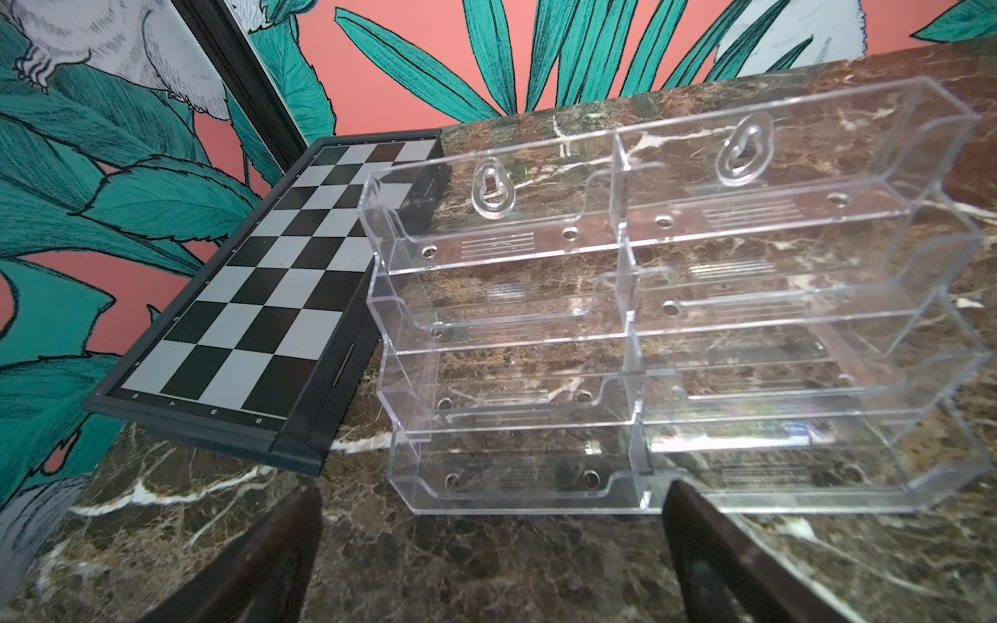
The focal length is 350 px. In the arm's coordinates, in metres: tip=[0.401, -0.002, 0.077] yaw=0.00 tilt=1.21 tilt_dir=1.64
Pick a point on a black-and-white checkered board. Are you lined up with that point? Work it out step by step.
Black-and-white checkered board: at (233, 360)
Where the gripper would land if it went straight down: (517, 546)
Offset right in the image ≈ -0.138 m
Offset up in the image ≈ 0.073 m
Image right, in the arm's axes = (cos(yaw), sin(yaw)) = (cos(0.00), sin(0.00)) = (1.000, 0.000)
Image up, in the arm's axes = (-sin(yaw), cos(yaw)) = (0.000, 1.000)
Move = offset right × image right + offset up × image up = -0.138 × (1.000, 0.000) + 0.073 × (0.000, 1.000) = (-0.138, 0.073) m
Target = tip + move = (0.401, -0.002) + (-0.138, 0.073) = (0.263, 0.071) m
Length of the move = √((-0.138)² + 0.073²) = 0.156 m
Lined up (within 0.02 m)? 0.156 ≥ 0.02, so no
